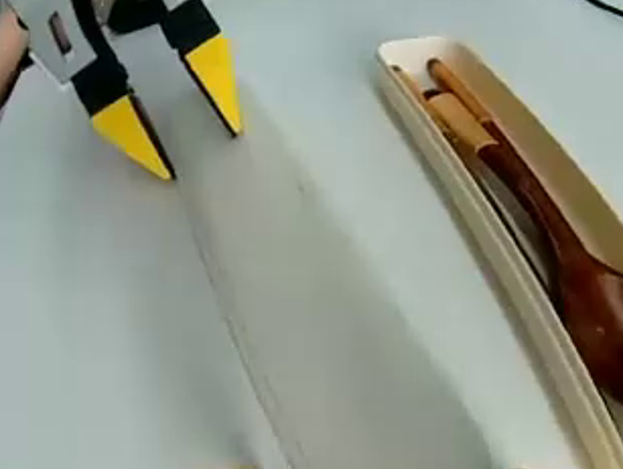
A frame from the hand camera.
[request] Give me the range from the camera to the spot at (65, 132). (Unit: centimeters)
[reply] I'd estimate 26.7 cm.
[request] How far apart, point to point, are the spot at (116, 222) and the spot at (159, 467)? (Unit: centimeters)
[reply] My estimate is 12.2 cm.
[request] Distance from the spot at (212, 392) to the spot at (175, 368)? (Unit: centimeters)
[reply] The distance is about 1.9 cm.
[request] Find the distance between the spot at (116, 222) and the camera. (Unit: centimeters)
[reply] About 20.2 cm.
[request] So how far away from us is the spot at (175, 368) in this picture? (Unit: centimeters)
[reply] Somewhere near 15.1 cm.
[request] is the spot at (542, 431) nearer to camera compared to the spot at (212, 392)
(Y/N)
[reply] Y
